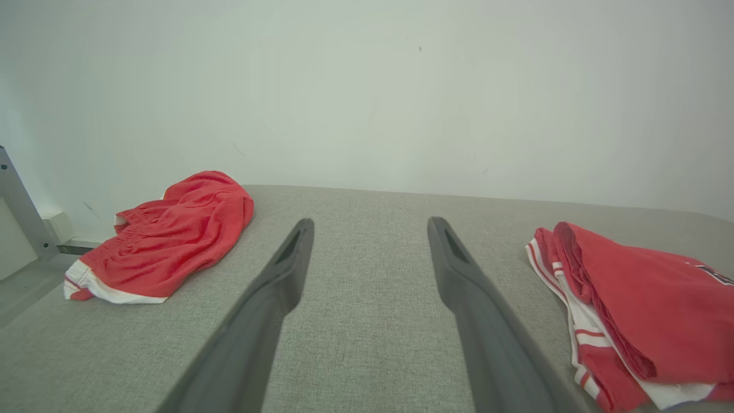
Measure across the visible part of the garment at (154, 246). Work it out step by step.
Real span ≈ 21.8 cm
Endpoints: (84, 299), (238, 184)
Span in pixels = √((238 - 84)² + (299 - 184)²) = 192 px
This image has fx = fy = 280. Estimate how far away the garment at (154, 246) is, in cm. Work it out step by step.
Depth = focal length · real span / span in pixels = 280 · 21.8 / 192 = 31.8 cm
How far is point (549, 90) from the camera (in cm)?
56.4
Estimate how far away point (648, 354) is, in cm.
18.9
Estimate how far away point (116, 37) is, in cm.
54.7
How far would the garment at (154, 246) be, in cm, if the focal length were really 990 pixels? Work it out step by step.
Depth = focal length · real span / span in pixels = 990 · 21.8 / 192 = 112.4 cm
